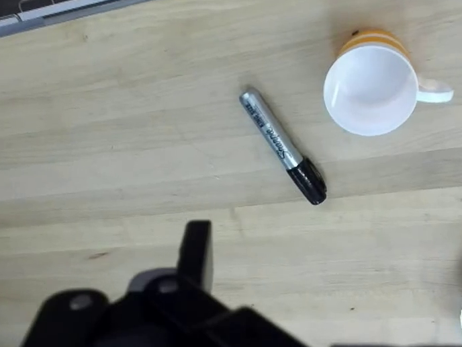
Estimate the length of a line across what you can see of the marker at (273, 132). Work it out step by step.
Physical size ≈ 13.9 cm
Opposite edges: (243, 92), (324, 200)
Apparent size = sqrt((324 - 243)^2 + (200 - 92)^2) = 135 px
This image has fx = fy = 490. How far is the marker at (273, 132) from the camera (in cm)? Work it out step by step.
Depth = focal length * physical size / apparent size = 490 * 13.9 / 135 = 50.5 cm
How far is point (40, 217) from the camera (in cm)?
64.7
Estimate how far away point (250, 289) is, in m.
0.62
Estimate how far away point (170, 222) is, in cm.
59.9
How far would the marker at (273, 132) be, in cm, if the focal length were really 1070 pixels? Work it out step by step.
Depth = focal length * physical size / apparent size = 1070 * 13.9 / 135 = 110.2 cm
